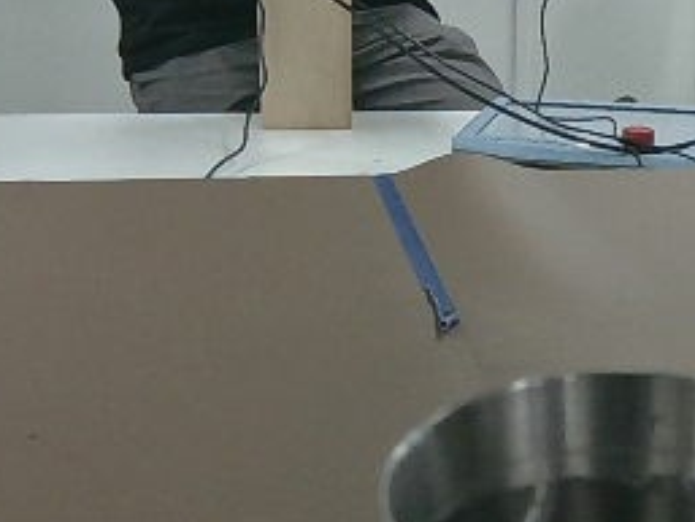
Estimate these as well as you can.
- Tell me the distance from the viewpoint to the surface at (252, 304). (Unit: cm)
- 52.7 cm
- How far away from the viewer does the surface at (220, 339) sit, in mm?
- 489 mm
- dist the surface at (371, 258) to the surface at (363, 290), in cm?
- 4.7 cm
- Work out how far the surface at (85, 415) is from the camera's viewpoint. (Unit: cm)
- 42.8 cm
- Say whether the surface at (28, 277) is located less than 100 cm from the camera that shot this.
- yes
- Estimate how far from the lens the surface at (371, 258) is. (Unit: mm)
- 584 mm
